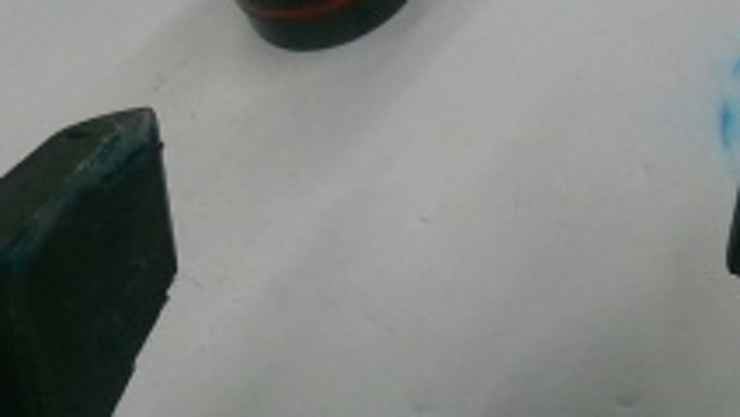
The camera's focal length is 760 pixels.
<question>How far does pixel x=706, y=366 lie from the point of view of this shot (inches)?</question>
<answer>~4.8 inches</answer>
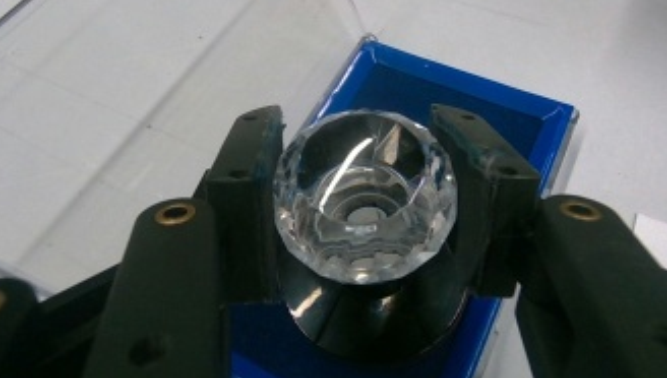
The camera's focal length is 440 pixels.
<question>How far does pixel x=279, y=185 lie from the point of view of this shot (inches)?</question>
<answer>~3.6 inches</answer>
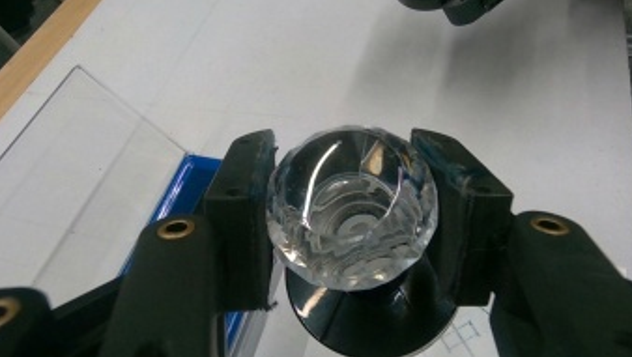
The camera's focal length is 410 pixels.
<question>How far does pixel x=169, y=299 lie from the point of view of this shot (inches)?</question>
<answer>~2.4 inches</answer>
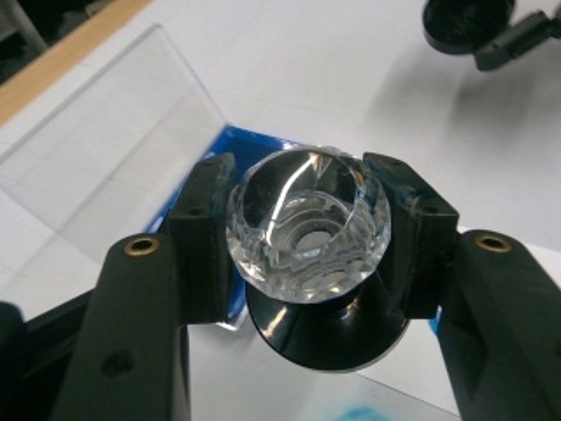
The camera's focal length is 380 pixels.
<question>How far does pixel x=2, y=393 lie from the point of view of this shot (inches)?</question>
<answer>~2.1 inches</answer>
